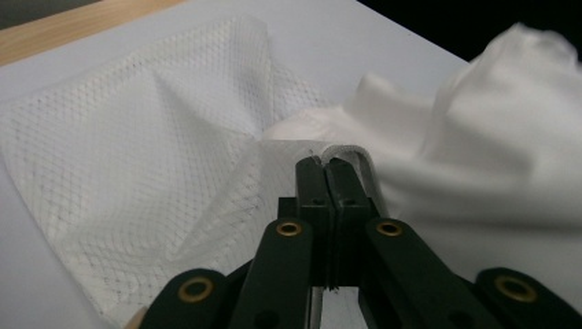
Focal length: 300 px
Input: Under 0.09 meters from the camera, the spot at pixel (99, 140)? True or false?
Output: false
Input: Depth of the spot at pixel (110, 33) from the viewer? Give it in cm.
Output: 30.2 centimeters
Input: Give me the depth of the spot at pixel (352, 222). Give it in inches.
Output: 3.1 inches
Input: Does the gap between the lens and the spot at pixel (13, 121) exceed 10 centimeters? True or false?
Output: true
